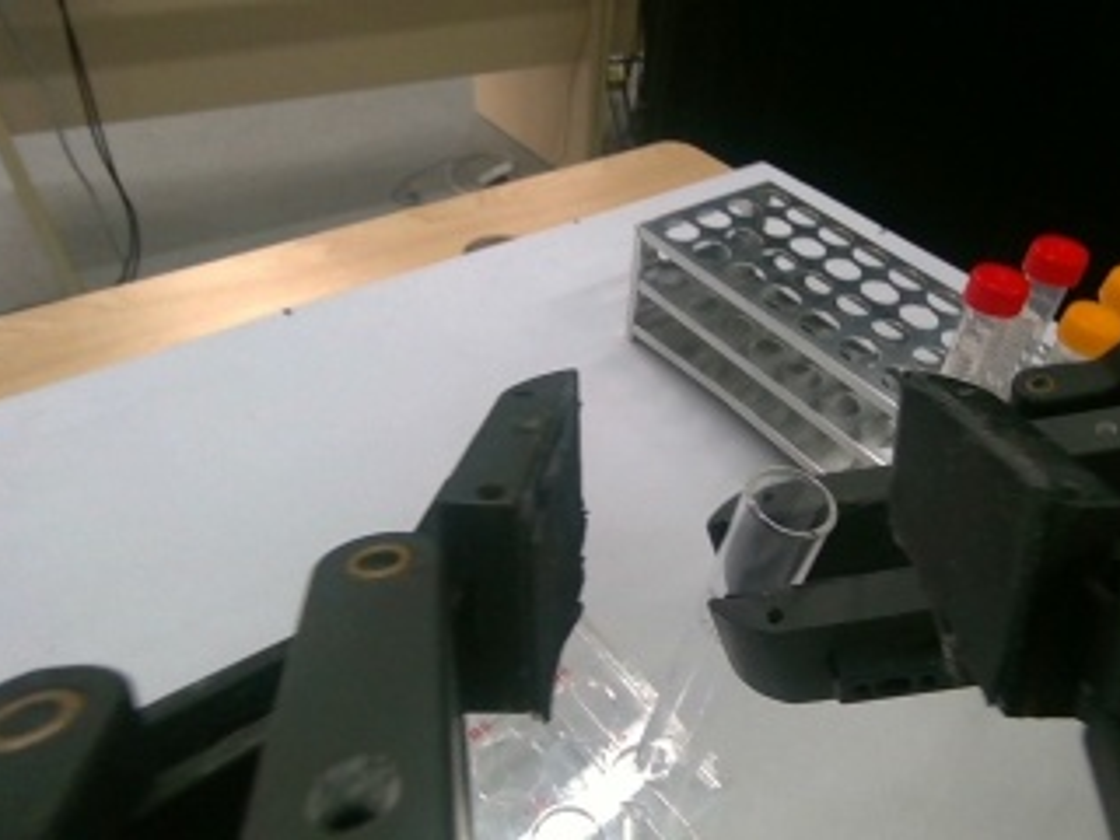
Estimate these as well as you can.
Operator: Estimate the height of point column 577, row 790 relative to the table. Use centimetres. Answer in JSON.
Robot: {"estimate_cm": 6.8}
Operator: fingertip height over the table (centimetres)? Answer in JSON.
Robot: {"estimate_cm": 18.8}
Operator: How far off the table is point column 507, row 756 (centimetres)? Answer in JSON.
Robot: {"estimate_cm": 6.8}
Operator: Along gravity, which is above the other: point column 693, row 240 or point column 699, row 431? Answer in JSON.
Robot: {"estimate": "point column 693, row 240"}
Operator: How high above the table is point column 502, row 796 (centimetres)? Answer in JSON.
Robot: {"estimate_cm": 6.7}
